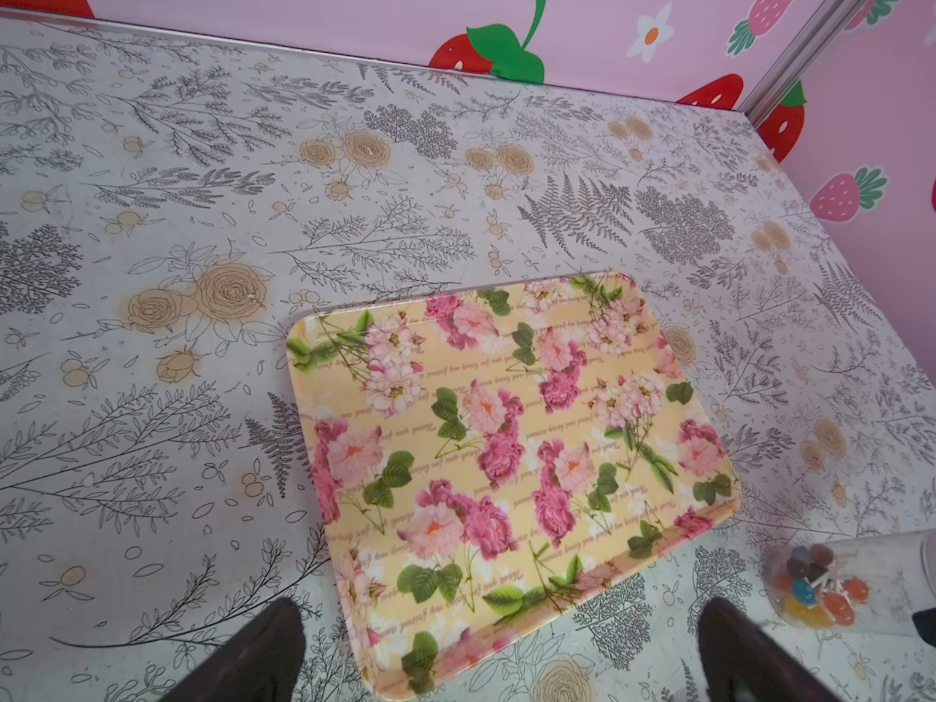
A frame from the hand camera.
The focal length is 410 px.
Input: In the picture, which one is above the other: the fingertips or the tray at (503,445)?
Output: The tray at (503,445).
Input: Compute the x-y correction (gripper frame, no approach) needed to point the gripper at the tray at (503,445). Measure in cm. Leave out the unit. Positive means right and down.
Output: -0.1, 7.7
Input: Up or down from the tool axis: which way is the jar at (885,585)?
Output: down
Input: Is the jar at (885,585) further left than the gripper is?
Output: No.
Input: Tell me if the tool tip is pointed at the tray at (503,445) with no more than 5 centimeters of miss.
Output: No.
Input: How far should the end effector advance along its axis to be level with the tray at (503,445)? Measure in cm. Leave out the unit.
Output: 17.0
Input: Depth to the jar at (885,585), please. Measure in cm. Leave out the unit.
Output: 24.9
